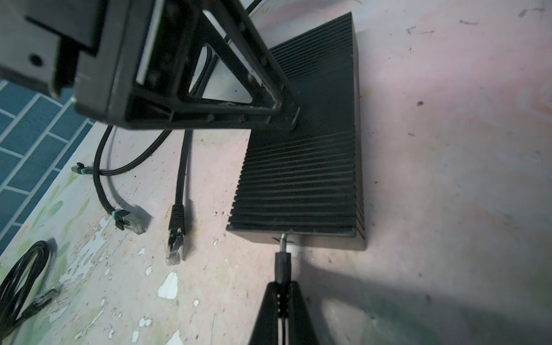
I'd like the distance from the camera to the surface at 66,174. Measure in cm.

38.0 centimetres

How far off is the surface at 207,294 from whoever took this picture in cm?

12.4 centimetres

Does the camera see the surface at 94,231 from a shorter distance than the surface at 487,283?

no

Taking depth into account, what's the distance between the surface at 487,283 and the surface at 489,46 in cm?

11.8 centimetres

